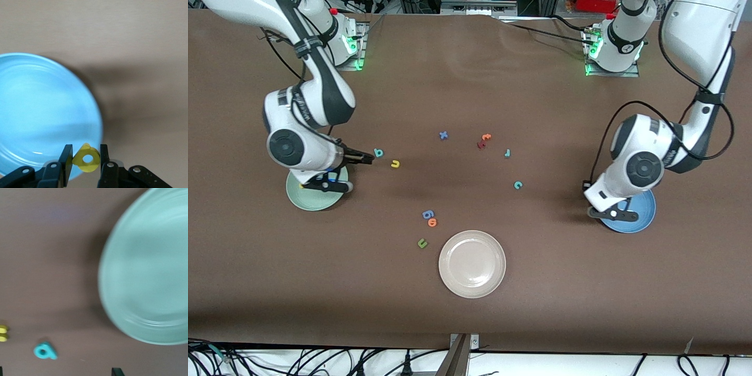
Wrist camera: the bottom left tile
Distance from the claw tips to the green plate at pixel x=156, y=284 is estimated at 6.3 inches.
